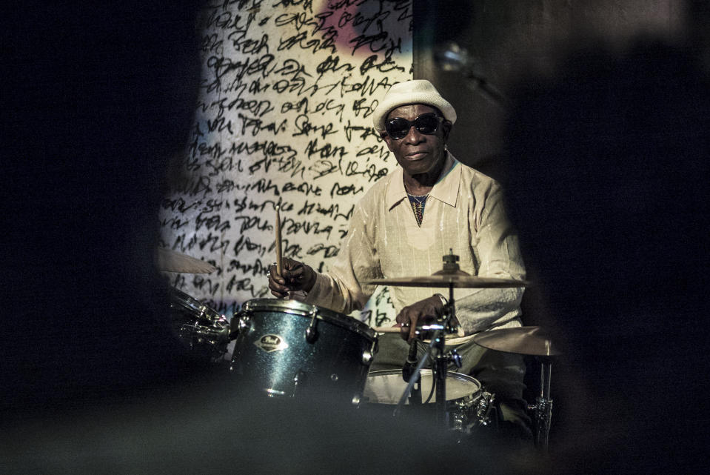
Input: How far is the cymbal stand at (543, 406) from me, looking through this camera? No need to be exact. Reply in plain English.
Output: The camera sees the cymbal stand at (543, 406) at a depth of 9 feet.
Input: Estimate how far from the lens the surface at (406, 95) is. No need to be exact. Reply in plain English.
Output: Along the camera's viewing axis, the surface at (406, 95) is 10 feet out.
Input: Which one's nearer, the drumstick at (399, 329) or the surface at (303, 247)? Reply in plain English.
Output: Weighing the drumstick at (399, 329) against the surface at (303, 247) for camera distance, the nearer is the drumstick at (399, 329).
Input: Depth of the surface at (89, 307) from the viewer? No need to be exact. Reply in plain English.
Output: The surface at (89, 307) sits 4 feet from the camera.
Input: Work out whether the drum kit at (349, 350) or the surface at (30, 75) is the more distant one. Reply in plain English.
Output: Of the drum kit at (349, 350) and the surface at (30, 75), the more remote from the camera is the drum kit at (349, 350).
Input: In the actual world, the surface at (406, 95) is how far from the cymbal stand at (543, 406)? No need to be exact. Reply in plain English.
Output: The real-world distance between the surface at (406, 95) and the cymbal stand at (543, 406) is approximately 3 feet.
